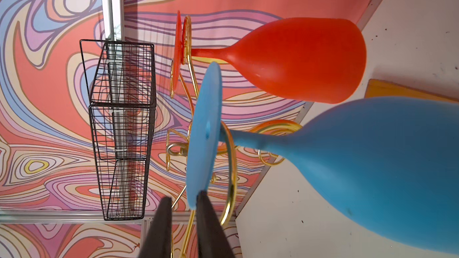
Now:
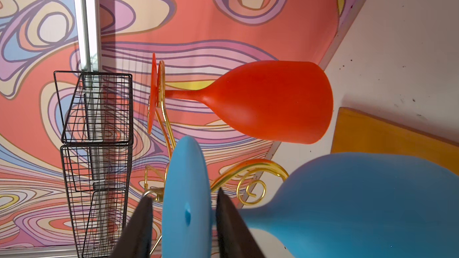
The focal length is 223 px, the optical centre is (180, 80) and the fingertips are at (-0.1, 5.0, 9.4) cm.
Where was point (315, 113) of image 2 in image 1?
[346, 69]
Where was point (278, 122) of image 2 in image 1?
[306, 79]
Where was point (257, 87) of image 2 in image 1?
[285, 43]
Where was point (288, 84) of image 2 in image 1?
[318, 40]
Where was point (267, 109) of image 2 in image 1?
[294, 65]
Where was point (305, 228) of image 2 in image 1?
[326, 157]
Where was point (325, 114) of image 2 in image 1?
[356, 71]
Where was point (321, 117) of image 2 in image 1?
[352, 74]
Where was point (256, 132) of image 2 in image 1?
[280, 90]
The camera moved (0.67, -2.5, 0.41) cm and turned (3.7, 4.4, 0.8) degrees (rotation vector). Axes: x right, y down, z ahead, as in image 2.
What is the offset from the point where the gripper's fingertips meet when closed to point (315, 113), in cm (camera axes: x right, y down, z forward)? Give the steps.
Same point in image 1: (346, 69)
Lens distortion: small, but non-square pixels can throw off triangulation
Depth ≈ 20.3 cm
Right of the camera ≈ 12.4 cm
Down from the camera ≈ 2.8 cm
From the fingertips = (right, down, depth) - fingertips = (12.4, 2.8, 20.3) - (-0.1, 5.0, 9.4) = (12.5, -2.2, 10.9) cm
Between the fingers? no
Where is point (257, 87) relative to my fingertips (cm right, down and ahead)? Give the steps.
Same point in image 1: (285, 43)
Lens distortion: small, but non-square pixels can throw off triangulation
Depth ≈ 21.0 cm
Right of the camera = (x - centre x) * depth / focal length = (257 - 180) * 21.0 / 223 = 7.3 cm
Down from the camera = (y - centre y) * depth / focal length = (87 - 80) * 21.0 / 223 = 0.7 cm
From the fingertips = (right, down, depth) - fingertips = (7.3, 0.7, 21.0) - (-0.1, 5.0, 9.4) = (7.4, -4.3, 11.6) cm
Between the fingers? no
